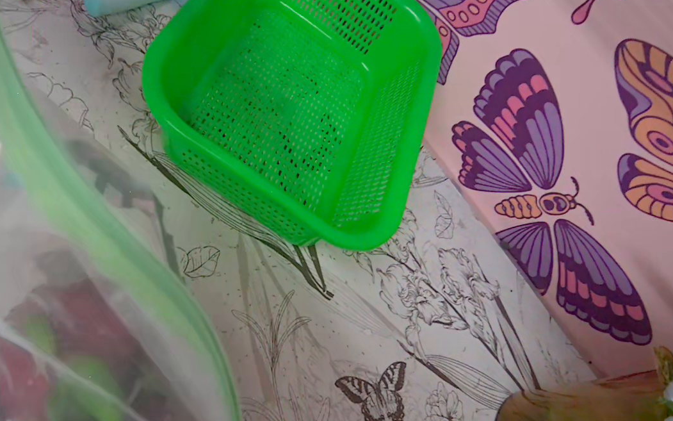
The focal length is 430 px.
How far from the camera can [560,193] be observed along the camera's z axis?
62.0cm

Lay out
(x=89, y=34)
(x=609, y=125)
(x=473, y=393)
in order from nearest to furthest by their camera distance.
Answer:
(x=89, y=34), (x=473, y=393), (x=609, y=125)

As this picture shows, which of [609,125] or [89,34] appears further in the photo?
[609,125]

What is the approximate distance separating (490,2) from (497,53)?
0.186 ft

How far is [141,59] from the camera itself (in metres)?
0.444

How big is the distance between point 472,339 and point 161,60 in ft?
1.468

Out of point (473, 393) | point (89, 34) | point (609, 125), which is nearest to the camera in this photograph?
point (89, 34)

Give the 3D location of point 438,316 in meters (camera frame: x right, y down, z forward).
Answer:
(0.111, 0.115, 0.537)

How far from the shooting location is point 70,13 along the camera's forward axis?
0.418m

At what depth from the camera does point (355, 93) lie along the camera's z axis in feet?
2.006

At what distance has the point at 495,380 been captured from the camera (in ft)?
1.794

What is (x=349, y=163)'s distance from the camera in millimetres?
538

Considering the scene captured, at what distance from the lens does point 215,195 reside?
0.432 metres

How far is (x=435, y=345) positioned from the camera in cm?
51.7

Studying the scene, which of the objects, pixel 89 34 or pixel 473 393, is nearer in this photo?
pixel 89 34

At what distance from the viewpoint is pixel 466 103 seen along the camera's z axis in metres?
0.638

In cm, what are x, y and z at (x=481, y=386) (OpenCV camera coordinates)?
(15.6, 18.5, 53.2)

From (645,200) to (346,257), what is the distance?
345 mm

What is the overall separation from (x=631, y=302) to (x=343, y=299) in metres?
0.385

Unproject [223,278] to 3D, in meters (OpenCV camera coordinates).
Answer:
(-0.110, 0.061, 0.402)

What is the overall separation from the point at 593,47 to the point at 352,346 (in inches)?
15.65

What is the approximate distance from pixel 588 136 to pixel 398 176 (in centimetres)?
26.3

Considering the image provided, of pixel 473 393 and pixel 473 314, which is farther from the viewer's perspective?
pixel 473 314
